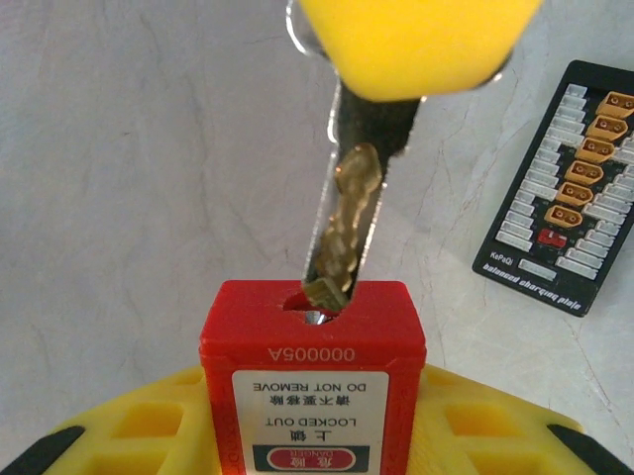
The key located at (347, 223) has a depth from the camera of 49 mm.
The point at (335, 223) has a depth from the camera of 50 mm.
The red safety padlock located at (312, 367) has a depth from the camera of 65 mm.
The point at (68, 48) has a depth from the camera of 436 mm.
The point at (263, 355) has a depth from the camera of 65 mm.
